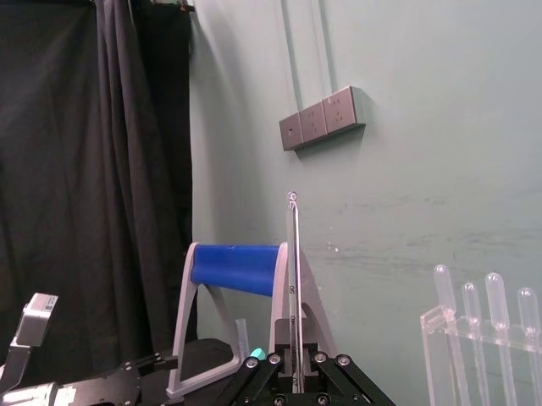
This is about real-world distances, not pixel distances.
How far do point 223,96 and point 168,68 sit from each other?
259 mm

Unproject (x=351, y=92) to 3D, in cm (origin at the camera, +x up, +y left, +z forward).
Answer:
(25.8, -17.1, 74.0)

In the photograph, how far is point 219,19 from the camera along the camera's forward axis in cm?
121.4

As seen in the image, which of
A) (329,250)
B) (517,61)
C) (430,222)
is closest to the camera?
(517,61)

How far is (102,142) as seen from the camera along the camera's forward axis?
116.0 centimetres

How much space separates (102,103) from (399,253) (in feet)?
3.391

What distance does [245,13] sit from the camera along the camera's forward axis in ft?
3.565

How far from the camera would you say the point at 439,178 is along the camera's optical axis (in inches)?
25.37

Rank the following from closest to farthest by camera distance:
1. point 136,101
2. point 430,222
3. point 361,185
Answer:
point 430,222
point 361,185
point 136,101

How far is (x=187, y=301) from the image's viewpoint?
0.629 meters

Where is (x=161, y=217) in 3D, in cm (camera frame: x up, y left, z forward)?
(-2.9, 34.4, 101.4)

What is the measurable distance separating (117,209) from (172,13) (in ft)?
2.698

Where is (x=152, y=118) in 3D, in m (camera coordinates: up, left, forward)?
(0.284, 0.384, 1.050)

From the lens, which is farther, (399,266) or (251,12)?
(251,12)

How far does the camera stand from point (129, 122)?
1004mm

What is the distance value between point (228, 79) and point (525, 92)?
93.3cm

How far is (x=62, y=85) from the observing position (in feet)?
3.809

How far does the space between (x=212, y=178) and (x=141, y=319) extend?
601 millimetres

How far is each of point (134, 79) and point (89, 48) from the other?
0.363 meters

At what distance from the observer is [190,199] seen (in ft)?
4.268

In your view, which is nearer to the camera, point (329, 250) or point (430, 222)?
point (430, 222)

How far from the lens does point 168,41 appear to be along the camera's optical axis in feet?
4.259

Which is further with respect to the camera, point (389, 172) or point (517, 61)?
point (389, 172)
